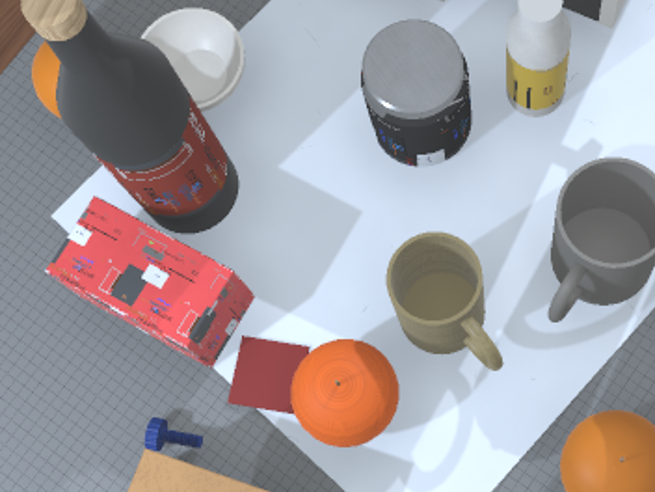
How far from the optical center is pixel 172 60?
99.1 centimetres

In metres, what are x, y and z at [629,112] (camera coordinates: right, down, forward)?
(0.237, -0.105, 0.930)

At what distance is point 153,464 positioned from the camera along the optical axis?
836 mm

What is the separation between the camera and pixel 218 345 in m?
0.908

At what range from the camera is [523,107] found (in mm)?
928

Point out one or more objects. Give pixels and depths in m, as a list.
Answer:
- jar (417,92): 0.844 m
- bolt (162,435): 0.896 m

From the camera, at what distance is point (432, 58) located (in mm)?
850

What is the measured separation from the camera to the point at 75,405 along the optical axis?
929 mm

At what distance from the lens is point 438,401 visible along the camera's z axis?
34.92 inches

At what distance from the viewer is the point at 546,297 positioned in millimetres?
898

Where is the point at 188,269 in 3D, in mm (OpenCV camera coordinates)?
(-96, 17, 865)
